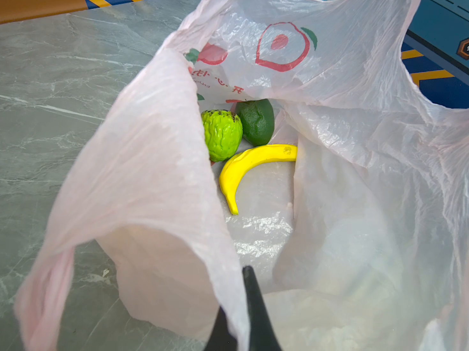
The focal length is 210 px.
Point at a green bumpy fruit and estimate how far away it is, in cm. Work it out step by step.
Position in the image: (223, 129)
Edge pixels: (220, 110), (227, 158)
Size in pixels = √((227 − 220)² + (158 − 110)²) = 49 px
Real size ≈ 6.5 cm
Distance = focal length × real size ÷ size in pixels = 210 × 6.5 ÷ 49 = 27.9 cm
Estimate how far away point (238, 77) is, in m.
0.244
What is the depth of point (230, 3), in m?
0.187
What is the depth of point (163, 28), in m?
0.495
